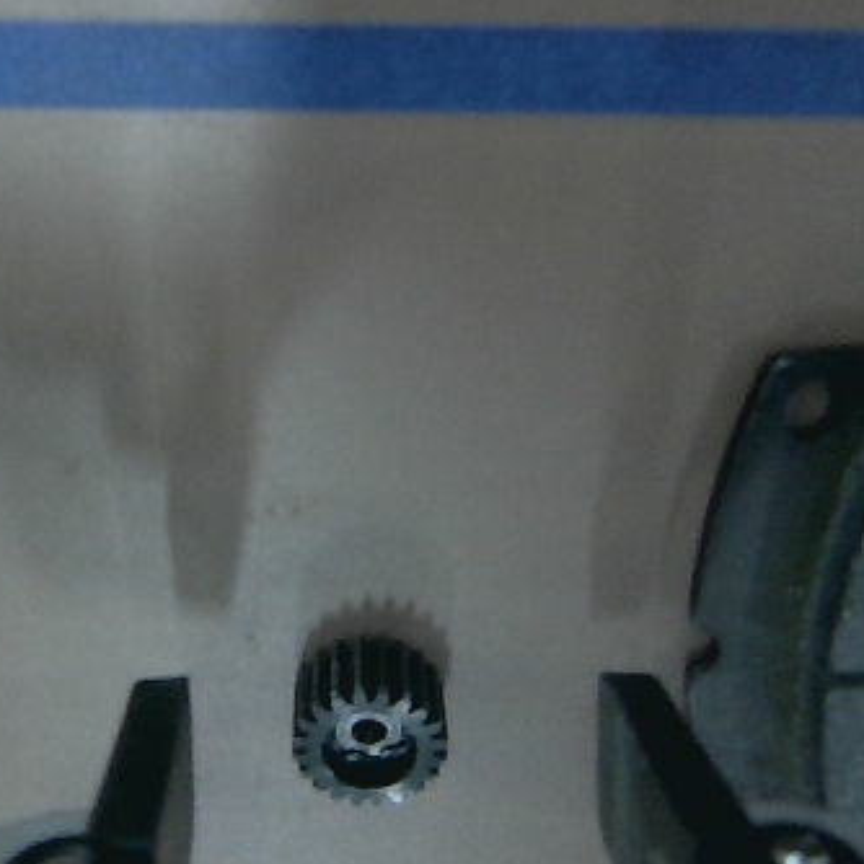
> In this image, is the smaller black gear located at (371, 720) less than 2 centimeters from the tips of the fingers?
Yes.
